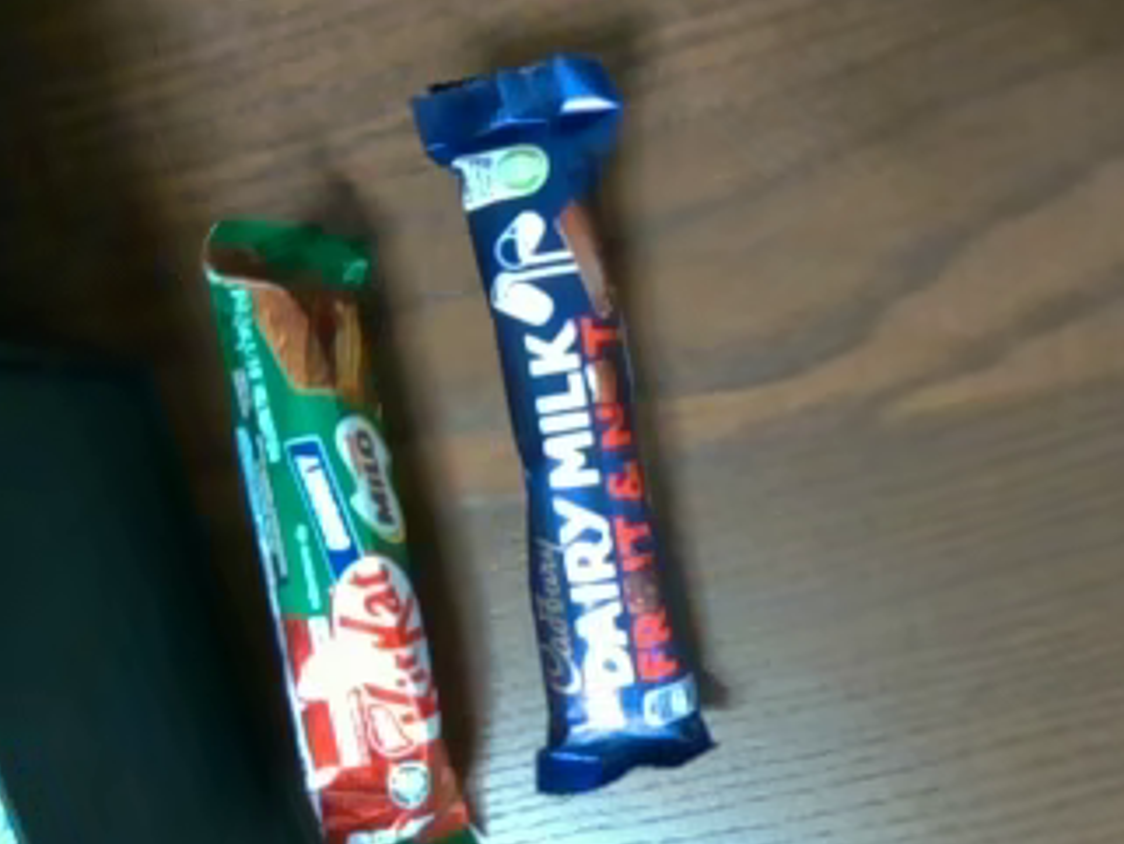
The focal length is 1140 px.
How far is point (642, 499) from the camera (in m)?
0.233
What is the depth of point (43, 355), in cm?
22.5
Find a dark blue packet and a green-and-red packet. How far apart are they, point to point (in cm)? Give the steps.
Dark blue packet: at (516, 127), depth ≈ 21.7 cm
Green-and-red packet: at (288, 274), depth ≈ 22.4 cm
Gap across the image ≈ 5.3 cm
Depth gap = 22.4 − 21.7 = 0.7 cm
Straight-line distance = √(gap across the image² + depth gap²) = √(5.3² + 0.7²) = 5.3 cm
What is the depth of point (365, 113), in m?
0.243
